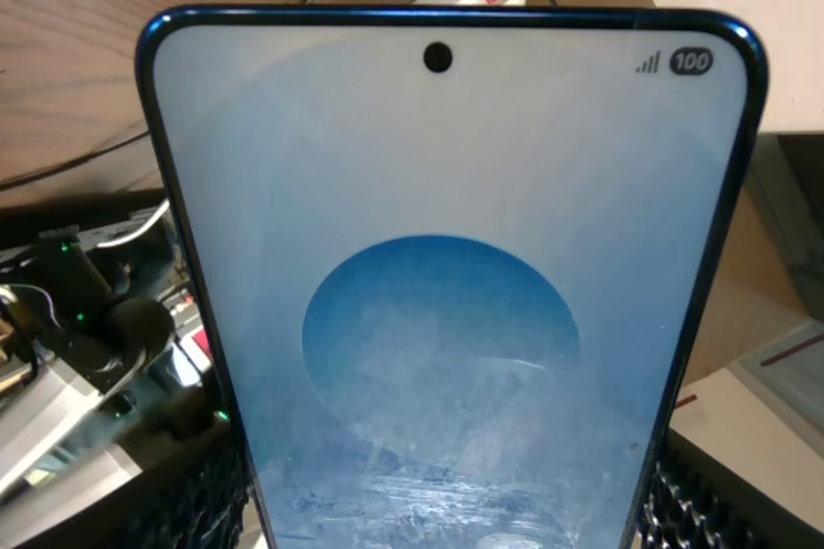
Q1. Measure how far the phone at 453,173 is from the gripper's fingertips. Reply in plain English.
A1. The straight-line distance between the gripper tips and the phone is 0.056 meters.

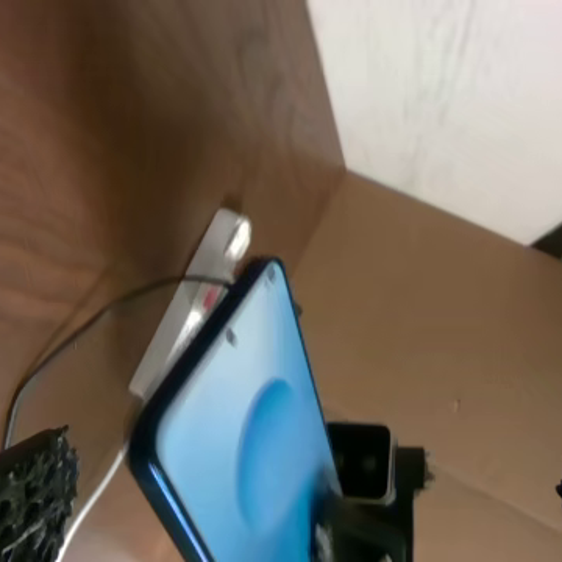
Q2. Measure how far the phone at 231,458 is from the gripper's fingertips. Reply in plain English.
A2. The straight-line distance between the gripper tips and the phone at 231,458 is 0.035 meters.

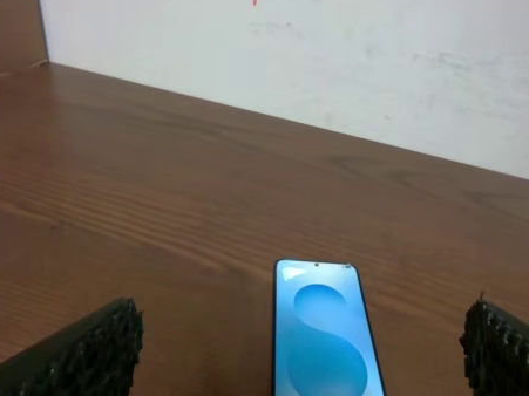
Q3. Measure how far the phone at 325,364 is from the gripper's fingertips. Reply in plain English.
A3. The straight-line distance between the gripper tips and the phone is 0.194 meters.

